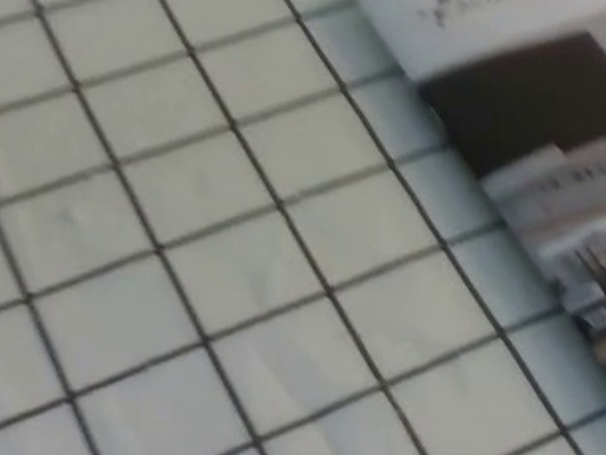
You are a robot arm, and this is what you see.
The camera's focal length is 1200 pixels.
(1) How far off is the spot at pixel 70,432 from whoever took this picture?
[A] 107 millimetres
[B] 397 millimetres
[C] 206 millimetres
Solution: B
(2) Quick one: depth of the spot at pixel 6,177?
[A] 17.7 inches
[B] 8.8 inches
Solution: A
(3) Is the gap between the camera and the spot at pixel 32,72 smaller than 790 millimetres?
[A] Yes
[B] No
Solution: A
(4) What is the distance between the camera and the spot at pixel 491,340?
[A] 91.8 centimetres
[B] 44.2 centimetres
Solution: B
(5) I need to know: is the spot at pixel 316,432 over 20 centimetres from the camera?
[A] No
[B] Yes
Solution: B
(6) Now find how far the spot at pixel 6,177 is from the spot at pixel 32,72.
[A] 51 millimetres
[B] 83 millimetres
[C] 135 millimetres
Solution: A
